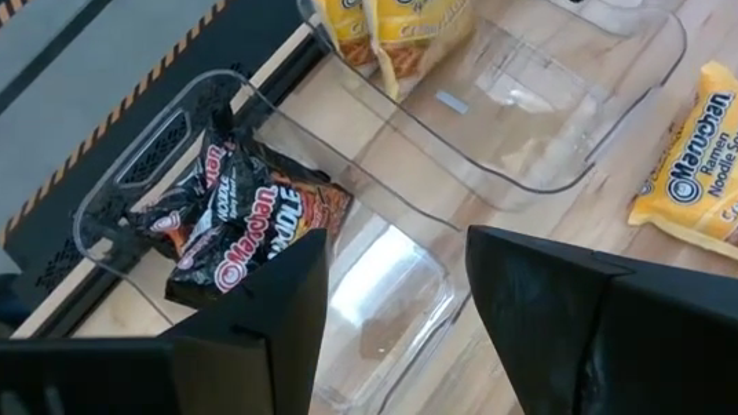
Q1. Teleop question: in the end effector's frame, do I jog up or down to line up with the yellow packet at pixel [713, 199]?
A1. down

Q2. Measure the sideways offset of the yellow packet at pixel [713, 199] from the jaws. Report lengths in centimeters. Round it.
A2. 26 to the right

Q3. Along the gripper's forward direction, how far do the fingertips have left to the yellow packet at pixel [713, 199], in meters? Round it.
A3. 0.21

